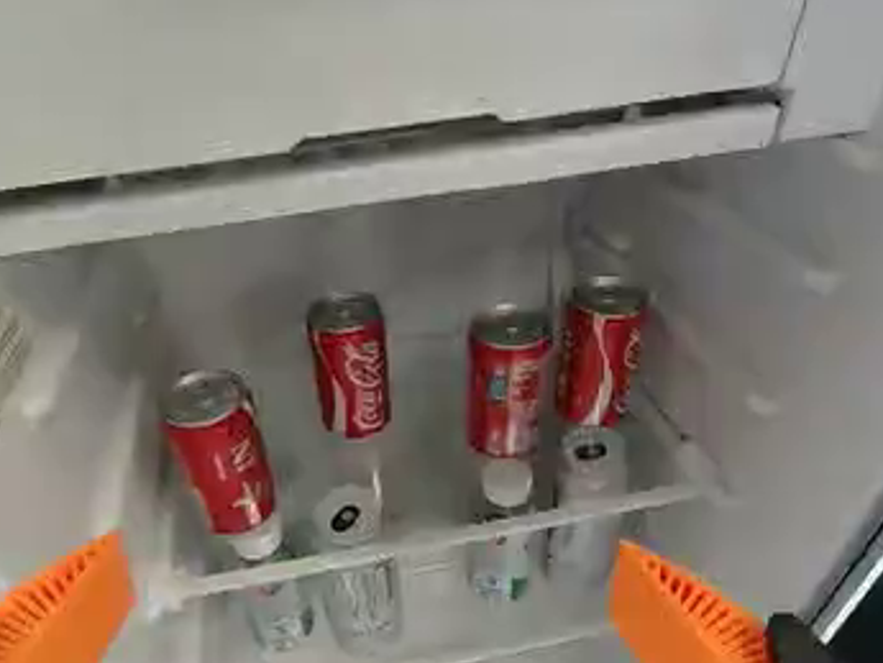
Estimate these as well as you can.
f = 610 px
Q: Can you work out the 3D position of the bottle relative to the camera? Please use x right, y down, z forward and give the numbers in millimetres.
A: (106, 120, 520)
